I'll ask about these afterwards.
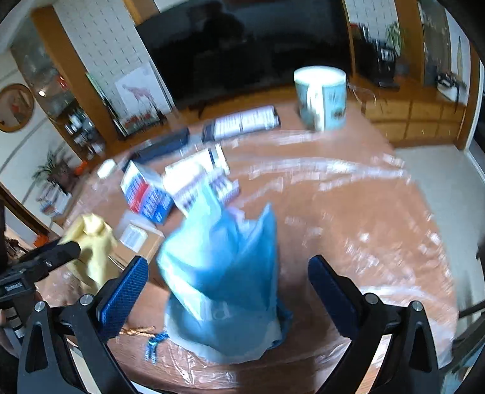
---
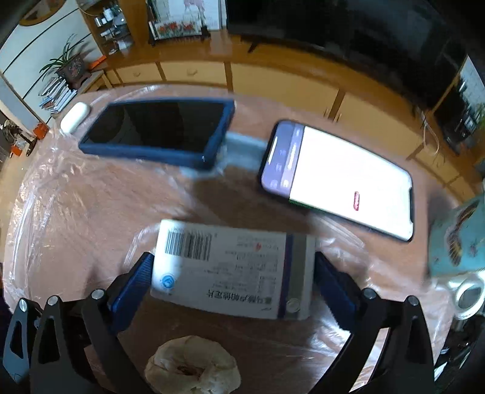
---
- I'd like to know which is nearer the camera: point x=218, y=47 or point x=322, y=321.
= point x=322, y=321
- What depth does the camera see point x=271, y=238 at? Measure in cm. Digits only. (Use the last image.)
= 10.2
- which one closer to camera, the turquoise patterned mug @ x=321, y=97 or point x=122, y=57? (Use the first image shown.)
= turquoise patterned mug @ x=321, y=97
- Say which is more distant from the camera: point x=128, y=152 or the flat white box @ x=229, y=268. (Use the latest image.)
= point x=128, y=152
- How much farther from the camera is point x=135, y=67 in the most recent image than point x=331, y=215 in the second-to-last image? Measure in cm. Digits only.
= 71.3
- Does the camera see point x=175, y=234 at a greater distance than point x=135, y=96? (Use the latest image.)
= no
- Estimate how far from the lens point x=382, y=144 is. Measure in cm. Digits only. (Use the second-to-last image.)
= 23.3
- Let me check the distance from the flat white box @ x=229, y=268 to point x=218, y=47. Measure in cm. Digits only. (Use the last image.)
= 111.3
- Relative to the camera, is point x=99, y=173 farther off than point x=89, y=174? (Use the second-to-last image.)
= no
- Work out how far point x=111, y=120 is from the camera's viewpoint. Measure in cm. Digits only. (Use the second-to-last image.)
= 143.0
